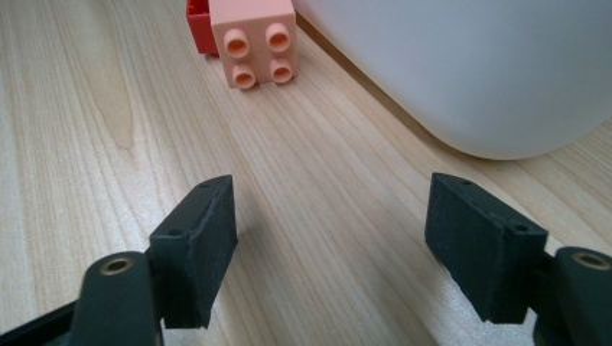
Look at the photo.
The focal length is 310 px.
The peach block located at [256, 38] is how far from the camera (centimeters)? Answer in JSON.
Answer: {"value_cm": 12.3}
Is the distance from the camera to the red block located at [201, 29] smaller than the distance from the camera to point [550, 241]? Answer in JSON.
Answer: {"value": false}
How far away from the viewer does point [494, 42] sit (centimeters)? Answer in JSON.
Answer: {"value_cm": 8.1}
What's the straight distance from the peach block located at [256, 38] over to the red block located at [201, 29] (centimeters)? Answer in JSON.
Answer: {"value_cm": 3.1}
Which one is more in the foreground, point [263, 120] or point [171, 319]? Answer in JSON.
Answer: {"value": "point [171, 319]"}
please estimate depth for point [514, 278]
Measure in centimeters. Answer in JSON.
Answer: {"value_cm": 6.1}
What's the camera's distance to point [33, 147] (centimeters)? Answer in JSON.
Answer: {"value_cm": 12.5}
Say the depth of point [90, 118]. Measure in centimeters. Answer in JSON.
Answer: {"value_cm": 13.2}
